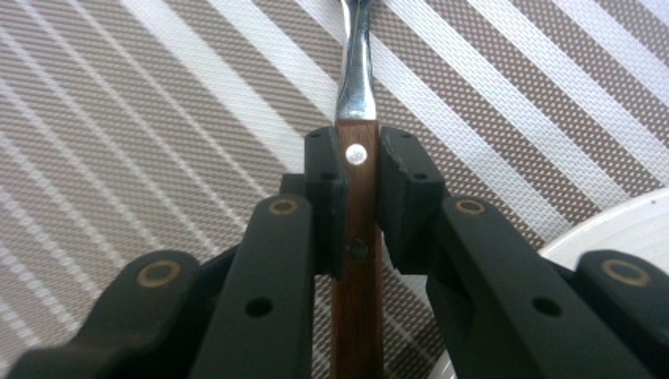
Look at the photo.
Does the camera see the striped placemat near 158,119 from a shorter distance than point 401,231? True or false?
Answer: False.
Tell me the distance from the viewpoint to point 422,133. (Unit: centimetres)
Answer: 12.0 cm.
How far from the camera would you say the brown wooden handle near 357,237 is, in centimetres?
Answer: 9.9 cm.
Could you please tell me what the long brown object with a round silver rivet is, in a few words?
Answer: A wooden utensil handle
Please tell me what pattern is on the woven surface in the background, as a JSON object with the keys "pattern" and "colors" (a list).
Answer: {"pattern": "stripes", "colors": ["grey-brown", "white"]}
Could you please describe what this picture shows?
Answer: A black gripper is holding the brown wooden handle of a metal utensil above a striped grey-brown and white woven surface, with part of a round white object at the right edge.
